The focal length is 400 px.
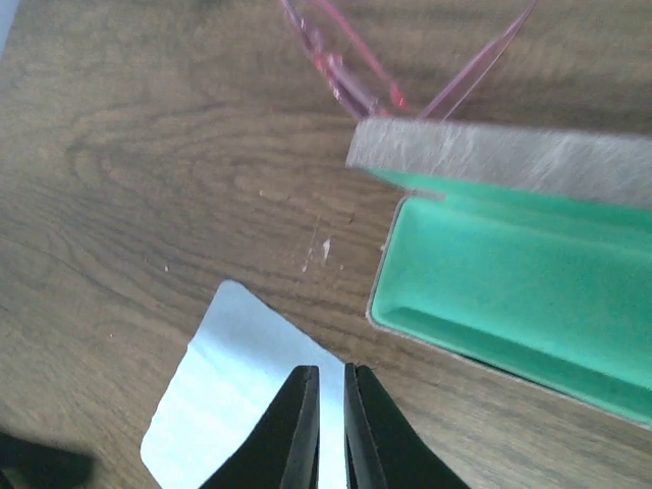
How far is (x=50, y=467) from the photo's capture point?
0.309 m

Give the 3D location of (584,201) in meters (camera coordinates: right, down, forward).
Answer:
(0.065, -0.011, 0.099)

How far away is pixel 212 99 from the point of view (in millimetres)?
288

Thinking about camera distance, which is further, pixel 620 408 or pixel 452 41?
pixel 452 41

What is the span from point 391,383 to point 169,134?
0.793 feet

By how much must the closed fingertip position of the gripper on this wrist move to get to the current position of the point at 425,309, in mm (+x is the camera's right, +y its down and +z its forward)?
(47, -3, 97)

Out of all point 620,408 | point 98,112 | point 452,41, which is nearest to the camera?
point 620,408

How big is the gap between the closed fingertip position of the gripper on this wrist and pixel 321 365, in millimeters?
124

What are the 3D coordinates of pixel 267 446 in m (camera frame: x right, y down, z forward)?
(-0.008, 0.030, 0.059)

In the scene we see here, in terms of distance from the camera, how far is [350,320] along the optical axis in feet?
0.692

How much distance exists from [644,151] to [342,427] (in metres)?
0.174

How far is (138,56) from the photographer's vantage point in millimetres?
341

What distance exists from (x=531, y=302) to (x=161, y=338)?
0.758 ft

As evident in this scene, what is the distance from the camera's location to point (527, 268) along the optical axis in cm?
17.5

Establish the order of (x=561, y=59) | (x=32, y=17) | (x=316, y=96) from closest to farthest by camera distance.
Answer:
(x=561, y=59) < (x=316, y=96) < (x=32, y=17)

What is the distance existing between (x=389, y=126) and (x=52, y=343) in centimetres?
35.0

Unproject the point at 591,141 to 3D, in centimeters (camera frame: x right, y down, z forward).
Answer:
(6.7, -2.6, 9.8)

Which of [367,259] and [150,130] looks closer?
[367,259]

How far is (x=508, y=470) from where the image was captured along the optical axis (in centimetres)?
16.7

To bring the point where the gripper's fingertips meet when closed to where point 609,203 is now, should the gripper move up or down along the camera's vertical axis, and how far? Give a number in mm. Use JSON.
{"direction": "up", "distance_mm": 44}

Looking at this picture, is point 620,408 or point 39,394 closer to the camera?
point 620,408

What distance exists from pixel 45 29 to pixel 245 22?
0.296m

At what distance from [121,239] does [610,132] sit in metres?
0.320

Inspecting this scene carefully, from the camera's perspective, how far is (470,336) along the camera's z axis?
0.578 feet

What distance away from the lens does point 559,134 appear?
0.333 ft

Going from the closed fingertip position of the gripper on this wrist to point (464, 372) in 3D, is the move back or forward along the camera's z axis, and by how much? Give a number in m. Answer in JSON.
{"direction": "forward", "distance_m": 0.086}

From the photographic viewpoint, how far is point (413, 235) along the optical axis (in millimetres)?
197
